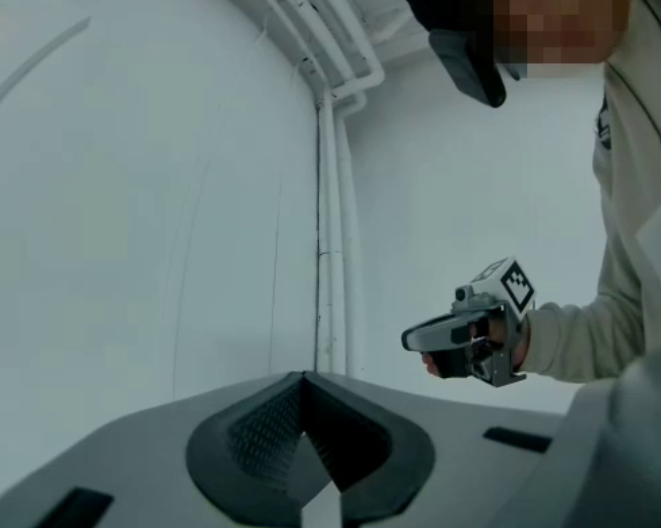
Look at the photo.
Prompt: quick q: the point at (x=346, y=397) farther from cam than the point at (x=423, y=334)? Answer in JSON.
Response: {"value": false}

Prompt: How far away does the point at (x=423, y=346) sit from the point where this was shot? Answer in cm. Answer in JSON.
Response: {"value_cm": 22.3}

Prompt: What's the camera depth reading for the point at (x=448, y=370)? Answer in cm. Answer in JSON.
Response: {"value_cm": 25.0}

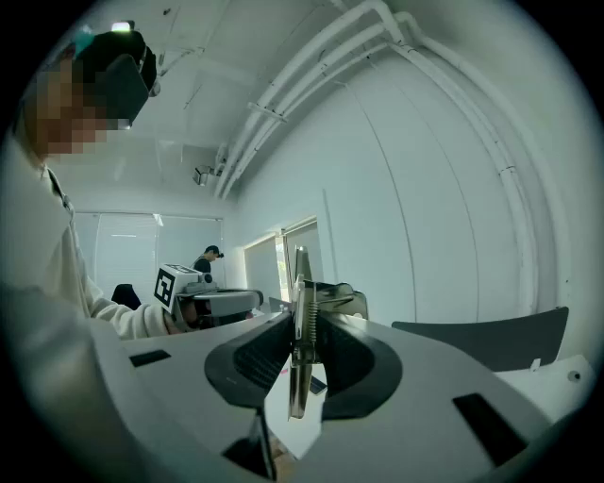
Prompt: How far away does the point at (x=305, y=340) sit from the point where this was shot? Answer in cm. Answer in JSON.
Response: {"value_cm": 8.8}

Prompt: What's the camera depth reading for the point at (x=210, y=318)? Answer in cm. Answer in JSON.
Response: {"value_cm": 18.5}

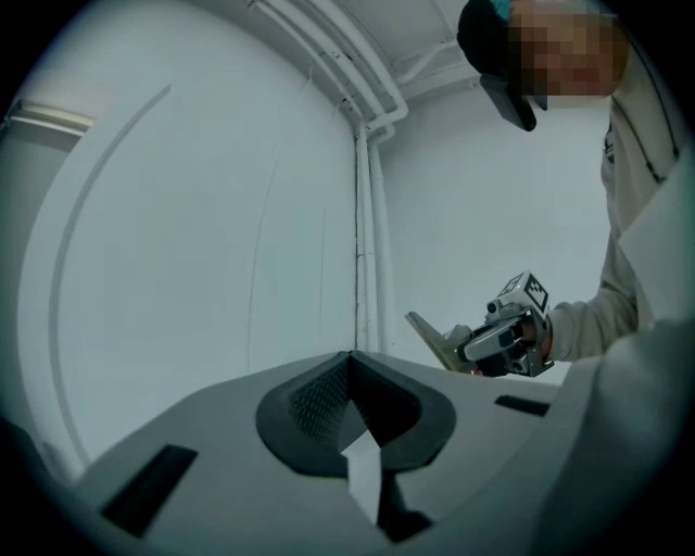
Prompt: How far away does the point at (x=430, y=330) sit from the point where this was shot? Answer in cm. Answer in JSON.
Response: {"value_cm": 19.0}

Prompt: What's the camera depth reading for the point at (x=494, y=312)? Answer in cm. Answer in JSON.
Response: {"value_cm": 22.4}

